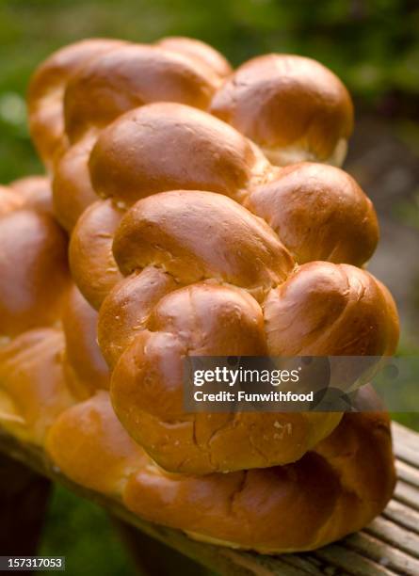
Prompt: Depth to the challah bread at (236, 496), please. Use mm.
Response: 575 mm

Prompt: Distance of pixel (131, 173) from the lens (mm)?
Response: 594 mm

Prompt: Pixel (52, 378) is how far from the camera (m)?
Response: 0.652 m

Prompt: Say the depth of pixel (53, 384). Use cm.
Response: 65.0 cm

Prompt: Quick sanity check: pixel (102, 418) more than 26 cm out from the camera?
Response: yes

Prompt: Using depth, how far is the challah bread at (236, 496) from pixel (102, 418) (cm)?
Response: 7.8 cm

